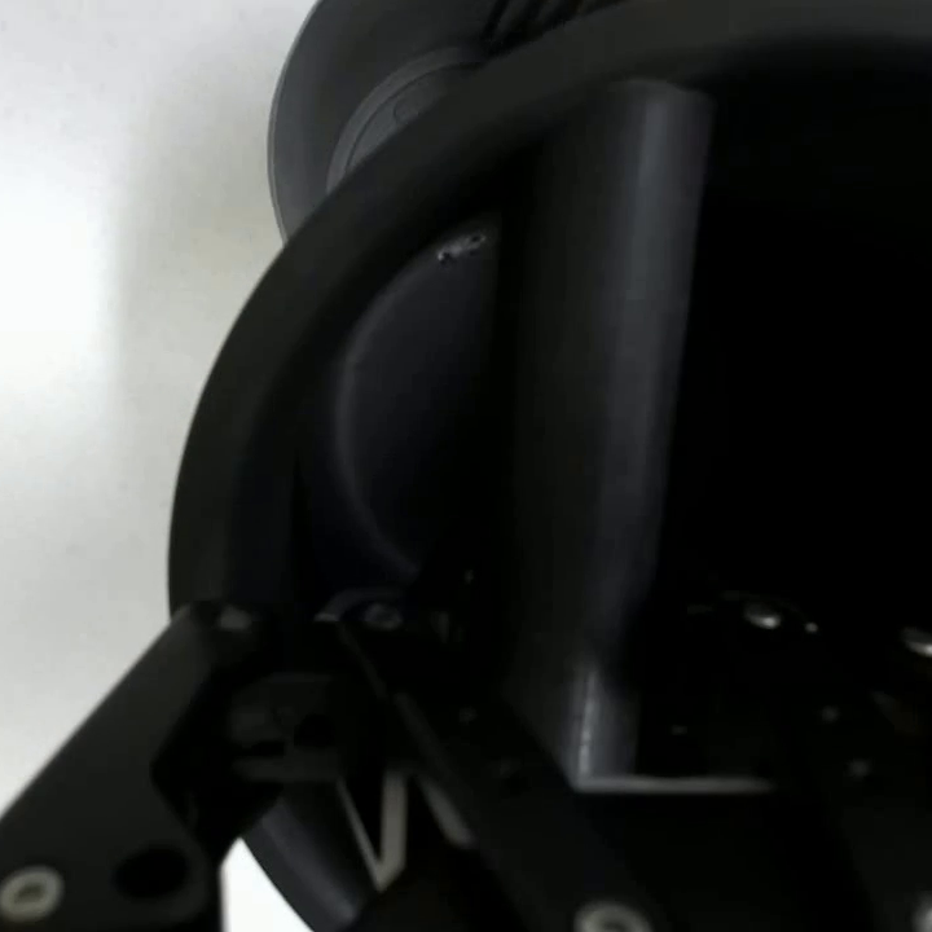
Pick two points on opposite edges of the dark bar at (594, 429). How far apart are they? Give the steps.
True size ~ 2.2 cm
Opposite edges: (513, 419), (668, 438)
Size in the image = sqrt((668 - 513)**2 + (438 - 419)**2) = 156 px
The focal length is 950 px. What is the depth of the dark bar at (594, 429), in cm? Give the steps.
Distance = focal length * true size / size in the image = 950 * 2.2 / 156 = 13.4 cm
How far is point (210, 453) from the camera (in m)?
0.146
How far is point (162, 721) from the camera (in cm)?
10.1
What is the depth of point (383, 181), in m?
0.129
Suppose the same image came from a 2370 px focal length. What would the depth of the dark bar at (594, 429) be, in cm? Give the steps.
Distance = focal length * true size / size in the image = 2370 * 2.2 / 156 = 33.4 cm
